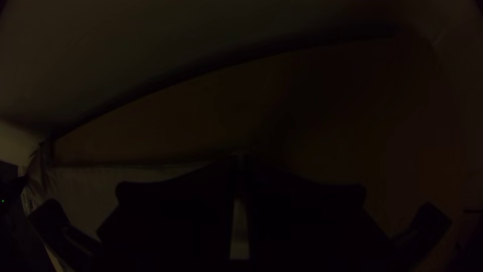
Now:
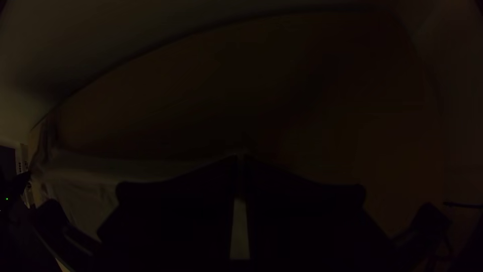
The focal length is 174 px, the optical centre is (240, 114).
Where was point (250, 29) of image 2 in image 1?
[266, 71]
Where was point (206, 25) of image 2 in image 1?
[204, 62]
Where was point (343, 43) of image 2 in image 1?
[382, 86]
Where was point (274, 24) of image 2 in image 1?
[299, 62]
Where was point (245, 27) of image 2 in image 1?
[258, 68]
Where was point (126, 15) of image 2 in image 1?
[97, 55]
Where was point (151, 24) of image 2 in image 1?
[132, 64]
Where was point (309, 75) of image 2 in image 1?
[346, 140]
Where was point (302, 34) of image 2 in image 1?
[335, 77]
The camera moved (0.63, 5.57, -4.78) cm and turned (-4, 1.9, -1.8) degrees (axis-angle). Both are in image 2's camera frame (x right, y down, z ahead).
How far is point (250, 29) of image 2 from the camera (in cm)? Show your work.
Match in image 1: (266, 71)
Lens distortion: too large to triangulate
Depth by eye ≈ 18.9 cm
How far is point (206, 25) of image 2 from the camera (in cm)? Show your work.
Match in image 1: (204, 62)
Lens distortion: too large to triangulate
Depth by eye ≈ 20.7 cm
